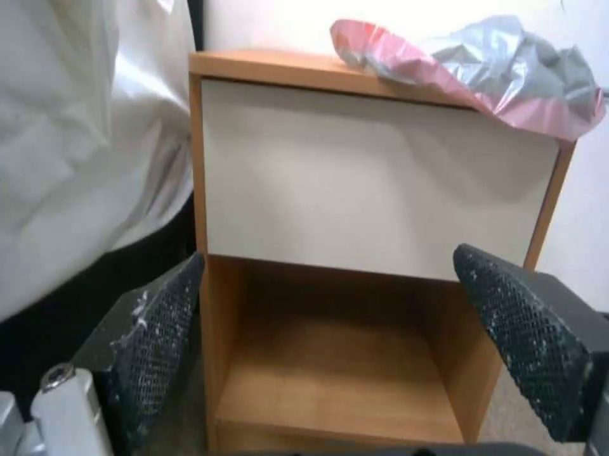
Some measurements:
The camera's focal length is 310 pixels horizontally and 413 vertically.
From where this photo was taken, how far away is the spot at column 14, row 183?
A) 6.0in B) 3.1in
A
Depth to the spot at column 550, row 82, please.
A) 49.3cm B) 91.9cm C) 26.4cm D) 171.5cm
C
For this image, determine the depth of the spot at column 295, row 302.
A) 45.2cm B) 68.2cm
B
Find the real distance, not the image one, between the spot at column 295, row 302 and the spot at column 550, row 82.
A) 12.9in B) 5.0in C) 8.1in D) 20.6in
D
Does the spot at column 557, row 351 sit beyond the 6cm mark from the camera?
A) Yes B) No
A
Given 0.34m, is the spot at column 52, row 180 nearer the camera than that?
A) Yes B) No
A
